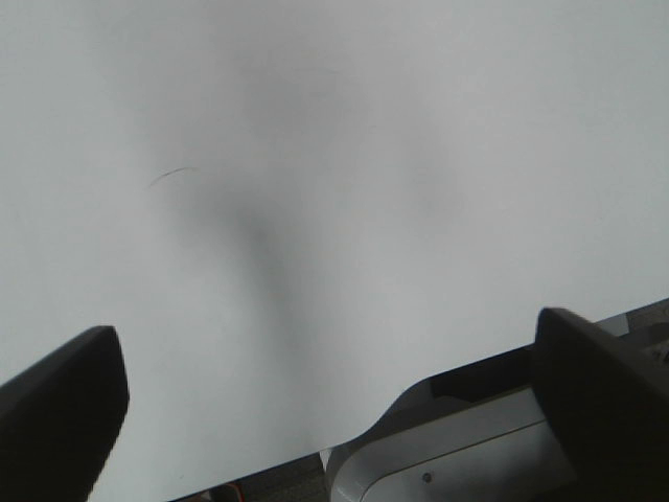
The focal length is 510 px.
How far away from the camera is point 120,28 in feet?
0.907

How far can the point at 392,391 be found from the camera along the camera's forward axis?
0.322 meters

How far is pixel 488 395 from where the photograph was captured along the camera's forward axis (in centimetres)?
54.9

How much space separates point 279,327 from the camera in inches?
12.12

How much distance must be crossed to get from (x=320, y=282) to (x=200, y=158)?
3.93 inches

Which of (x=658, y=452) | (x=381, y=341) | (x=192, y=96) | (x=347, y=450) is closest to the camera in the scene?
(x=658, y=452)

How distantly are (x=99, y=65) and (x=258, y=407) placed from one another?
0.213 metres

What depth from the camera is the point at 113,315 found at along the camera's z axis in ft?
0.966

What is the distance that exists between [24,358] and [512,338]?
28.9cm

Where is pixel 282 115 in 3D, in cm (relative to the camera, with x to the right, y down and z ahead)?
(-2.8, -6.4, 29.3)

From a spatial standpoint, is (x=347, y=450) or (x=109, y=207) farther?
(x=347, y=450)

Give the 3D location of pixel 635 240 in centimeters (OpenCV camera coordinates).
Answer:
(19.3, 0.8, 33.3)

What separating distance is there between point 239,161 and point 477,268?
0.158m

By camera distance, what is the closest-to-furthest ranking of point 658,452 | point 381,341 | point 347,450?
point 658,452 < point 381,341 < point 347,450

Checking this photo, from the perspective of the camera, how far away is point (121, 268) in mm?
292

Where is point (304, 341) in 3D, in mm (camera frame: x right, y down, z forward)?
(-17, 68, 311)

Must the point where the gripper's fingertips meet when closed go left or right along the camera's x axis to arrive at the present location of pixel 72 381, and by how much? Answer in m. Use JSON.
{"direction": "left", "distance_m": 0.049}

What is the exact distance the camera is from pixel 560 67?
31.2 centimetres

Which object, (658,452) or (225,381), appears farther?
(225,381)

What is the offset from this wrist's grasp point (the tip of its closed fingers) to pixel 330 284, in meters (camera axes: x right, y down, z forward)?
(-0.001, 0.002, 0.188)

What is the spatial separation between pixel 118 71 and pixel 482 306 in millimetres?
251

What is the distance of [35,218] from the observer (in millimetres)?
282

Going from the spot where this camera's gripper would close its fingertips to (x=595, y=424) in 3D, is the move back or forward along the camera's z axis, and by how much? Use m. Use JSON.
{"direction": "back", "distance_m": 0.022}

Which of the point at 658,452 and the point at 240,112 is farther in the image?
the point at 240,112

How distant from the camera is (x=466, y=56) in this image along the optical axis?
0.995ft

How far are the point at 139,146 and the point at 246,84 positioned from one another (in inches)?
2.68

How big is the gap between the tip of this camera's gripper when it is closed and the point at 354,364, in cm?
20.3
